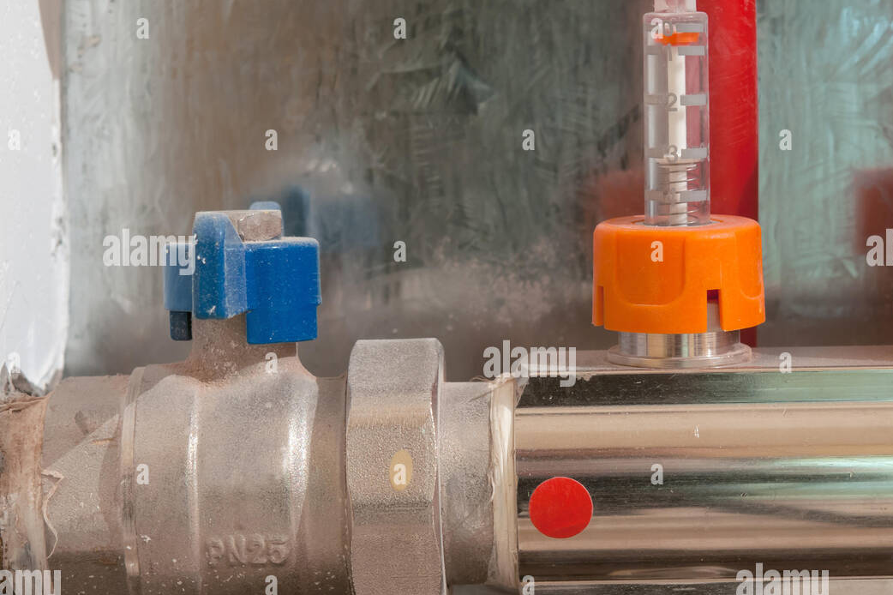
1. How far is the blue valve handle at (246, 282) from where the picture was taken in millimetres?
299 mm
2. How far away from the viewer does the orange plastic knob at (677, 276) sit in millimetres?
299 mm
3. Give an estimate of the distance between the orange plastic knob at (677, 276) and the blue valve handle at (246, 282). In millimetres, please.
70 mm
